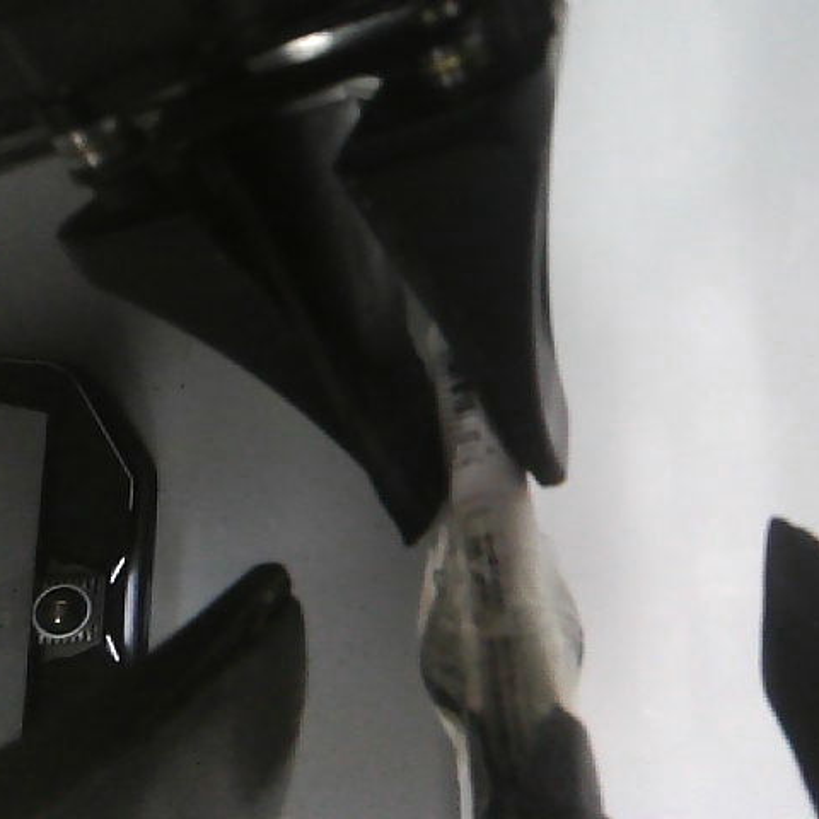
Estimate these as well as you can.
fingertip distance (the marker located at (487,599)) (metres) = 0.017
